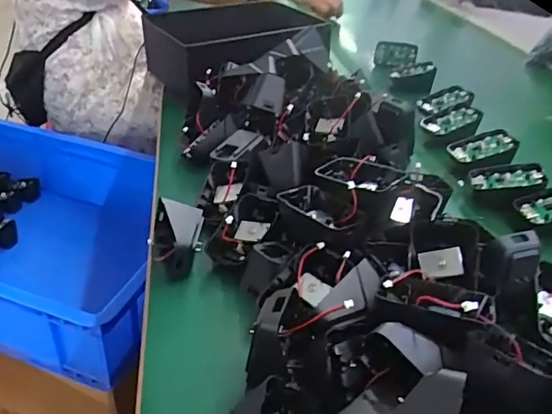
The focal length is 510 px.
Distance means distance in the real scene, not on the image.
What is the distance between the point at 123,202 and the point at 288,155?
0.584 m

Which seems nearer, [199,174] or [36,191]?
[199,174]

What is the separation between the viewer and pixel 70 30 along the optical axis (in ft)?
3.292

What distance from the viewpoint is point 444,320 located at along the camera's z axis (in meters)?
0.298

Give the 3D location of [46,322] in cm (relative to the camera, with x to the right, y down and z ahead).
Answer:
(-28.8, 14.6, 62.8)

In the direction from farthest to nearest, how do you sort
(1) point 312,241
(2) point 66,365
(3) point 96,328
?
(2) point 66,365 → (3) point 96,328 → (1) point 312,241

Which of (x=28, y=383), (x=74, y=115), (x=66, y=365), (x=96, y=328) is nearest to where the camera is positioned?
(x=96, y=328)

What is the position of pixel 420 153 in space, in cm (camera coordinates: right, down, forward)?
(18.8, -7.0, 66.2)

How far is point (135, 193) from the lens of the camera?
936 millimetres

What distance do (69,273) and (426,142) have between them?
2.448ft

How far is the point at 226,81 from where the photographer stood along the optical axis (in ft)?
2.019

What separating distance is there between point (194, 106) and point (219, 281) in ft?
0.983

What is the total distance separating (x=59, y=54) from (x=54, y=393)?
682mm

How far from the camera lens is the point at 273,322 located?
0.292 m

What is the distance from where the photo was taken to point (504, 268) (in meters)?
0.355

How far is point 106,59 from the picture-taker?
1.086 meters

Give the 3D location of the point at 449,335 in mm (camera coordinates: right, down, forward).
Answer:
(101, 75, 297)

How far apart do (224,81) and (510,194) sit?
1.134 ft

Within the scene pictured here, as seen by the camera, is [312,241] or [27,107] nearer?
[312,241]

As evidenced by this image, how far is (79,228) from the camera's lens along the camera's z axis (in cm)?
100.9

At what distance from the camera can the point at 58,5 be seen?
985 mm

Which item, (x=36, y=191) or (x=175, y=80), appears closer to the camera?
(x=175, y=80)
